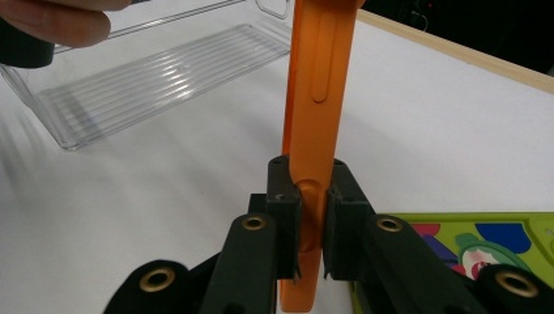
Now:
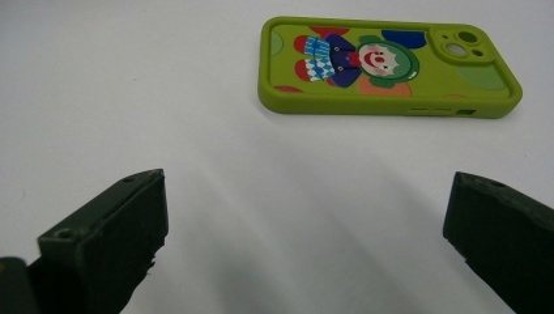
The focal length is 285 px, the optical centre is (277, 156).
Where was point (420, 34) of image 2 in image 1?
[517, 227]
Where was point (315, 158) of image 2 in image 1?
out of view
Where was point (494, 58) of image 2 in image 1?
out of view
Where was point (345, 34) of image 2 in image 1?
[438, 234]
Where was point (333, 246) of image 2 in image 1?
out of view
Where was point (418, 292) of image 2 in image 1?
out of view
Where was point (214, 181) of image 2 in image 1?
out of view
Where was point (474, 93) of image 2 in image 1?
out of view
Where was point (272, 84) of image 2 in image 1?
out of view
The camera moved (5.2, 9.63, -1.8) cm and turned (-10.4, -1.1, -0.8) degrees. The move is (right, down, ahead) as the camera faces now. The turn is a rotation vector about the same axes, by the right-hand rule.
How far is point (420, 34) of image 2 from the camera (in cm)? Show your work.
Match in image 1: (517, 227)
Lens distortion: small
Corrected for the turn = (517, 227) rotated by (10.4, 1.1, 0.8) degrees = (519, 178)
Parallax in y = 178 - 34 = 144 px
Pixels from centre = 178 - 156 = 22 px
Depth = (focal length * move down - pixels from centre * move ahead) / parallax = (285 * 9.63 - 22 * (-1.8)) / 144 = (2744.55 - (-39.6)) / 144 = 2784.15 / 144 = 19.3 cm
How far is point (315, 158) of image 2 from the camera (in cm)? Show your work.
Match in image 1: out of view, so can't triangulate
Depth ~ 14.8 cm
